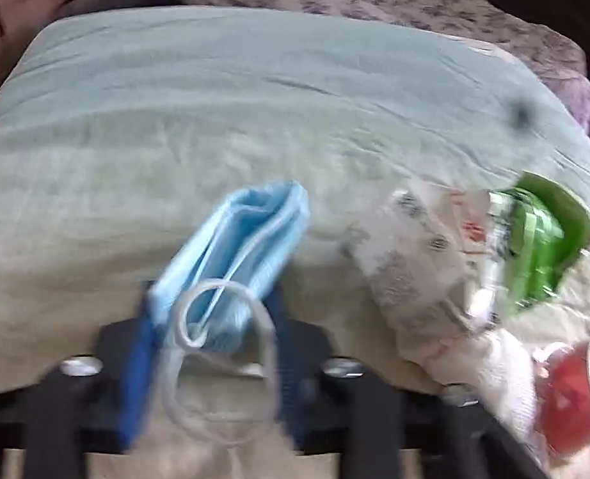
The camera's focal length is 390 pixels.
### Taking depth into account, what's the distance between pixel <6, 24> and pixel <448, 209> (inches)? Roughly is fine.
70 inches

### How far is the green packet seen at <539, 245> from me, looking through this camera (inches)? Roughly is fine.
5 inches

### Say how far the green packet seen at <539, 245> is from the folded blue mask seen at <244, 252>. Measure in inches. Roughly is fine.
4 inches

### Would you say the quilt seen at <212, 117> sits under 10 inches away from the camera?
yes

### How much distance separates the camera from the folded blue mask seen at <244, 252> (inches)? Roughly is fine.
5 inches

### closer to camera: pixel <552, 174> or pixel <73, 224>?
pixel <73, 224>

### Report the depth value at pixel <241, 147>. Measure in inches. Roughly is fine.
7 inches

### How far off is pixel <6, 24> from whoever took this picture (inches)? Roughly is fine.
43 inches

